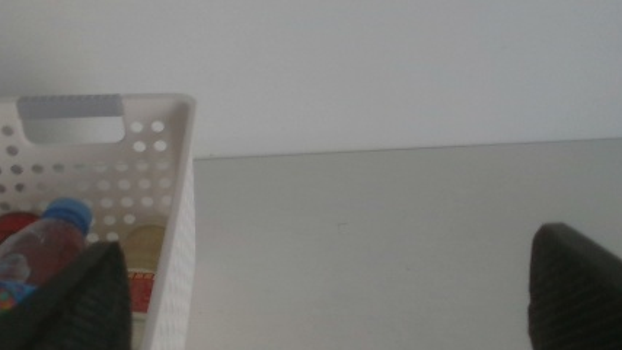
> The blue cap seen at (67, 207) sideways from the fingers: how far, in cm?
left: 17.9 cm
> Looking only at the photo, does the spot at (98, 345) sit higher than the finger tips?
no
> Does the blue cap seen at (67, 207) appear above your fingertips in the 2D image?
yes
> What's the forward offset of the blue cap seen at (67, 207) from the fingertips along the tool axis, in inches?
12.3 in
